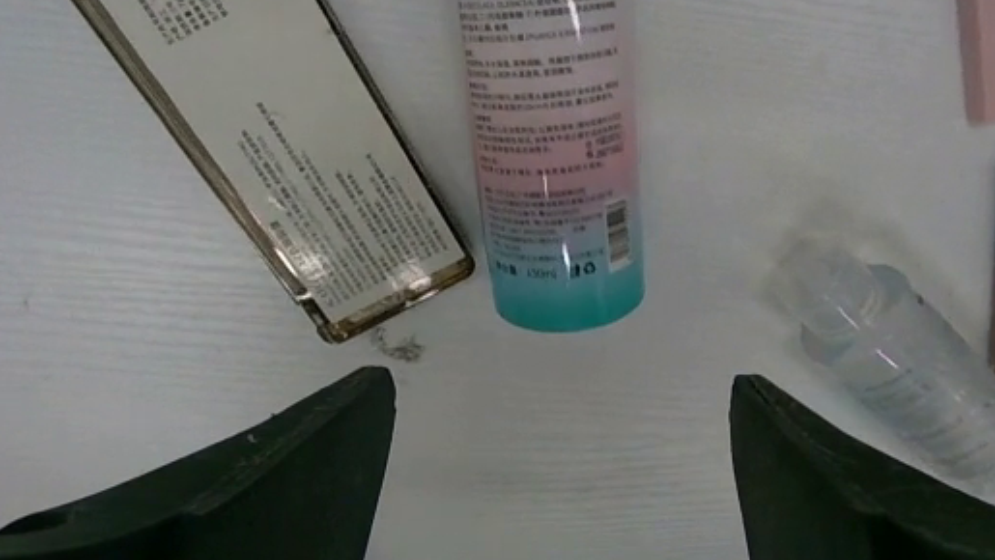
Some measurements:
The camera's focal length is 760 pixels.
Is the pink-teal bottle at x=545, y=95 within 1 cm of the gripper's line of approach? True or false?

False

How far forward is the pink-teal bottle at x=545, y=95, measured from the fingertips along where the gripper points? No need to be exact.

7 cm

